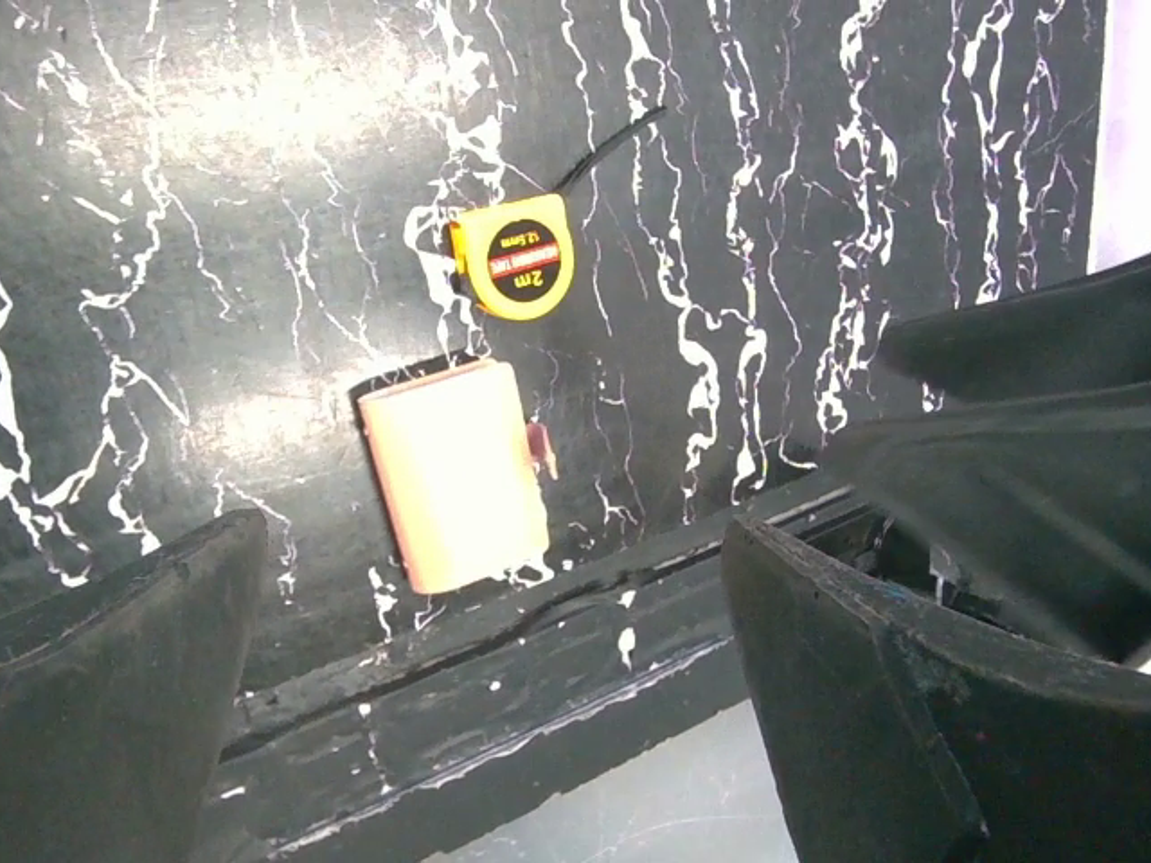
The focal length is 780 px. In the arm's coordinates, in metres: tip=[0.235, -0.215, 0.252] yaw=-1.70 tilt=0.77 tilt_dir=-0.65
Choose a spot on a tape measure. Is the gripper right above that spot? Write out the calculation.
Tape measure: at (513, 241)
Going straight down, the gripper lands at: (273, 370)
Error right in the picture ≈ 0.110 m
Error up in the picture ≈ 0.058 m
Picture right, in the arm's axes = (cos(yaw), sin(yaw)) = (cos(-1.70), sin(-1.70)) = (-0.129, -0.992)
Picture up, in the arm's axes = (-sin(yaw), cos(yaw)) = (0.992, -0.129)
Move = error right × picture right + error up × picture up = 0.110 × (-0.129, -0.992) + 0.058 × (0.992, -0.129) = (0.043, -0.117) m
New position = tip + move = (0.235, -0.215) + (0.043, -0.117) = (0.278, -0.332) m
Length of the move = √(0.043² + (-0.117)²) = 0.125 m
Lined up (within 0.02 m)? 0.125 ≥ 0.02, so no
